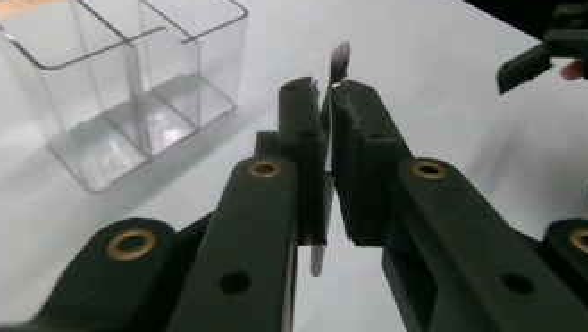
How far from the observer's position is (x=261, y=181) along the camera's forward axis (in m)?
0.077

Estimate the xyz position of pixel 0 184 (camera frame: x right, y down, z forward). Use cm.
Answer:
(-17.9, 1.1, 23.9)

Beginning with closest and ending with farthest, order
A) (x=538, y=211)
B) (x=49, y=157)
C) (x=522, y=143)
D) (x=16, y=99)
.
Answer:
(x=49, y=157) → (x=16, y=99) → (x=538, y=211) → (x=522, y=143)

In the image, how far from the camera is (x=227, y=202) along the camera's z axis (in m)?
0.071

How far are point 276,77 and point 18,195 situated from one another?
0.689 feet

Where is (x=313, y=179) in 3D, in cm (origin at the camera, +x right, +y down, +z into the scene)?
(0.5, 0.3, 9.0)

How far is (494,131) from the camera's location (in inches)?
14.17

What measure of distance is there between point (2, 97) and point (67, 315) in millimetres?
299

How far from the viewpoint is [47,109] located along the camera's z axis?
196mm

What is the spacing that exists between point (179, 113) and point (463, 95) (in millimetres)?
281

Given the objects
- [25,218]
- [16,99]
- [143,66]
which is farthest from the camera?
[16,99]

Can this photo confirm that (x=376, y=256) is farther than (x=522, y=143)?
No

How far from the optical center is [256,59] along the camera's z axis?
357mm

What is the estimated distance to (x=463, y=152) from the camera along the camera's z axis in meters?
0.333

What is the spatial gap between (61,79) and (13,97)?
0.146 m

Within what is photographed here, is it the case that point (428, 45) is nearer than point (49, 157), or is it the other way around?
point (49, 157)

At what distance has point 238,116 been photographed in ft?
1.017

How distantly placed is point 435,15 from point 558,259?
0.482 m

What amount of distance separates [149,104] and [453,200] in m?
0.201

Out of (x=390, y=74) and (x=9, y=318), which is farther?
(x=390, y=74)

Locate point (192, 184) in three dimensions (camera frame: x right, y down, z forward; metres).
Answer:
(-0.069, 0.012, 0.265)

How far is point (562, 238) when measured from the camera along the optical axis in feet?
0.202

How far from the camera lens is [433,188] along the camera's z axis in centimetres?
7.4
